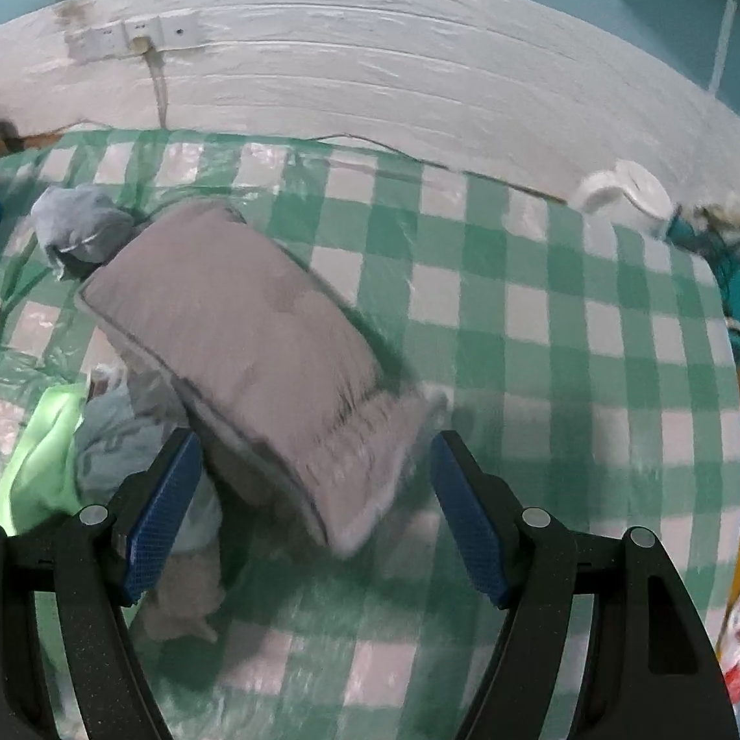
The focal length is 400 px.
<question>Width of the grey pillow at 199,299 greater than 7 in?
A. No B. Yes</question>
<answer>A</answer>
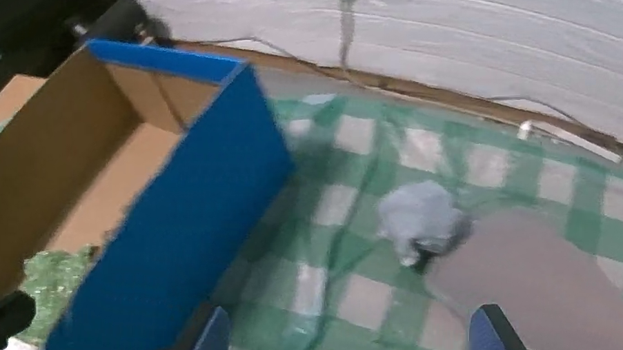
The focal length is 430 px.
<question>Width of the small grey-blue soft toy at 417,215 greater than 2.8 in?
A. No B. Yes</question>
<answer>A</answer>
